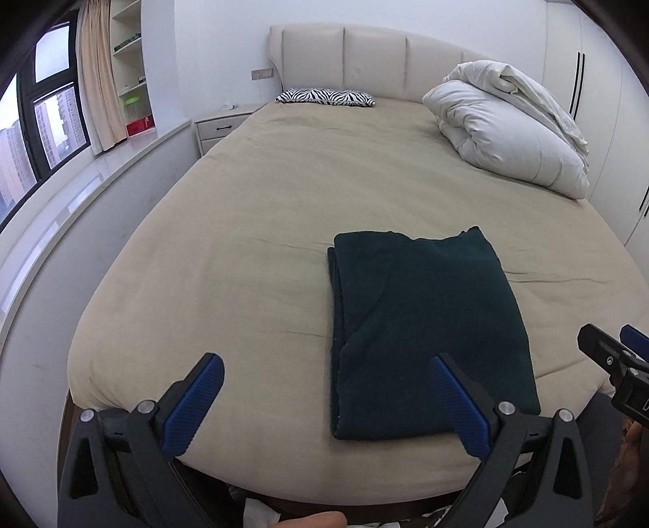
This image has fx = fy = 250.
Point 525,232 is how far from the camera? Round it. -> 43 centimetres
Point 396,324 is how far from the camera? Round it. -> 26 centimetres
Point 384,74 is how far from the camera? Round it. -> 122 centimetres
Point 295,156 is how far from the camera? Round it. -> 57 centimetres
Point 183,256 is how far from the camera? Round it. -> 36 centimetres
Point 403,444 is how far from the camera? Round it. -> 20 centimetres
